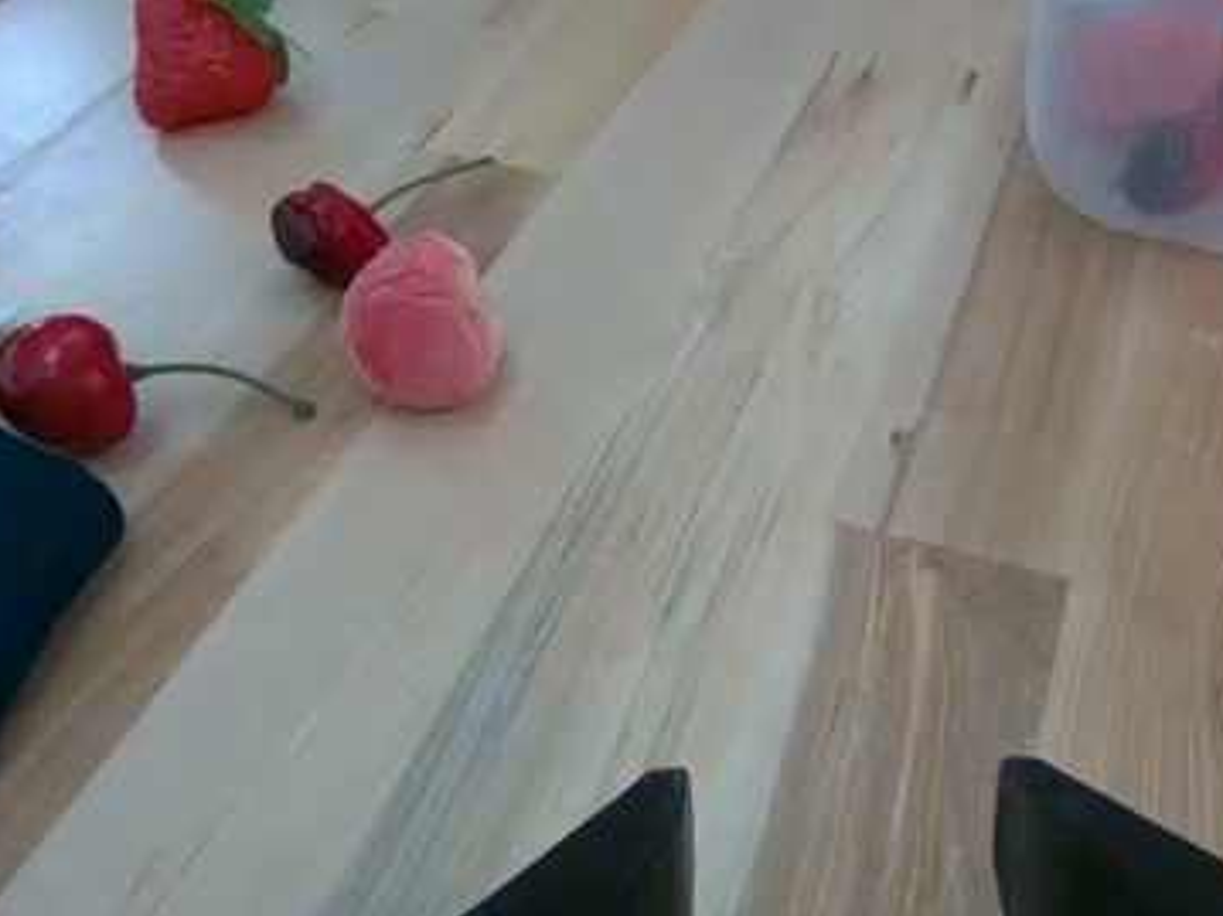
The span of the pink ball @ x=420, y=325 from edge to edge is 2.6cm.
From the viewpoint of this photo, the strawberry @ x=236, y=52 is 26.0cm away.
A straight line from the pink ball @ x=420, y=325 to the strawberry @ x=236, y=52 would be 12.1cm long.
